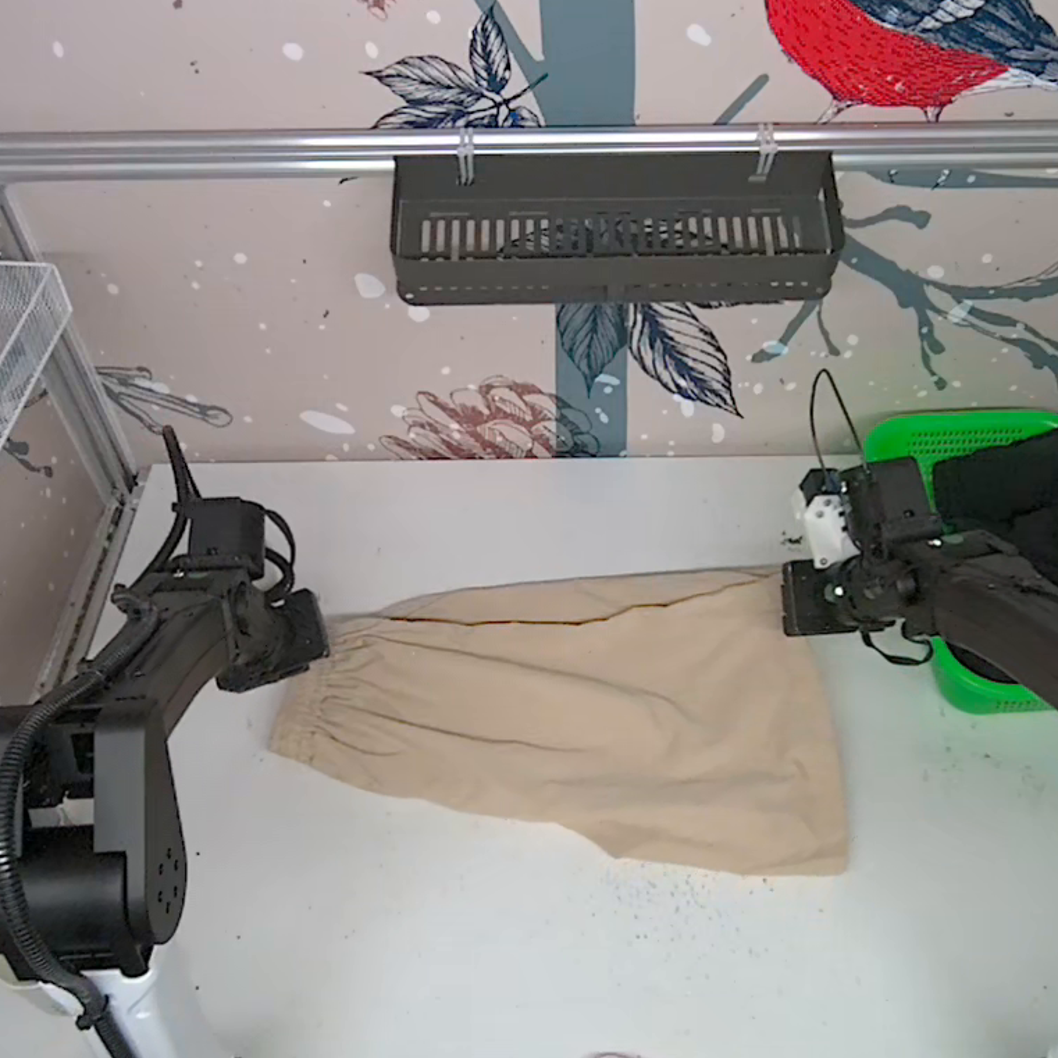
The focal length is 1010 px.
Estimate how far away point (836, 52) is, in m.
0.909
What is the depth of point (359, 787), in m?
0.950
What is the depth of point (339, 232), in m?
1.018
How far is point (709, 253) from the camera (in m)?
1.063
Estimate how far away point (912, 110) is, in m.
0.947
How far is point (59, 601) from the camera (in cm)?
116.3
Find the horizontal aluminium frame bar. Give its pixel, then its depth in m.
(426, 150), 0.937 m
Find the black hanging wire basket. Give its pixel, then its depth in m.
(510, 227), 0.953 m
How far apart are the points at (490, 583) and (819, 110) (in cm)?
56.5
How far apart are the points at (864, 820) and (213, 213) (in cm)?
86.4
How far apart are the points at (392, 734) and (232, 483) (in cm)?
44.4
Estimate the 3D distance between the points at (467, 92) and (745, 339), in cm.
41.1
